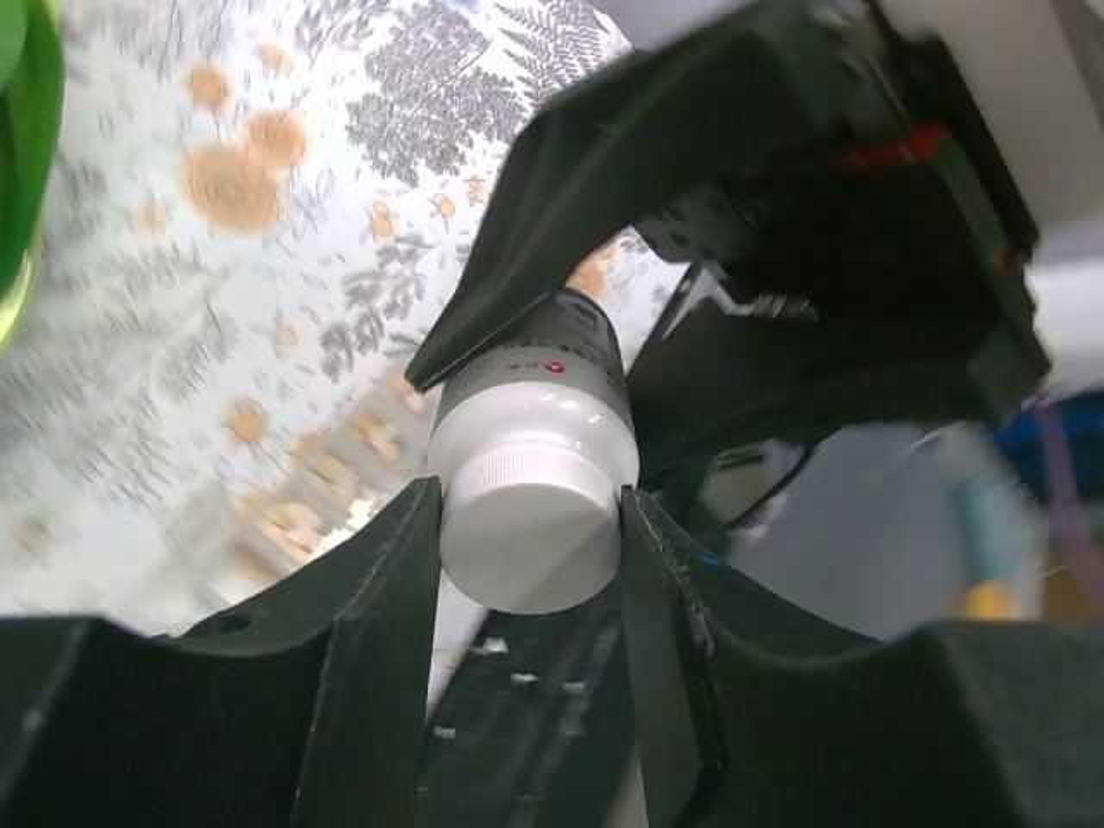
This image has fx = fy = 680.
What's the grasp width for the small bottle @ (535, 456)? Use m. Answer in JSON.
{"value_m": 0.047}
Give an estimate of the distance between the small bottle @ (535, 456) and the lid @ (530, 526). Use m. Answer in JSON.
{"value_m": 0.014}
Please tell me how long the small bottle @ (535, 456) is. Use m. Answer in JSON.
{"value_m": 0.067}
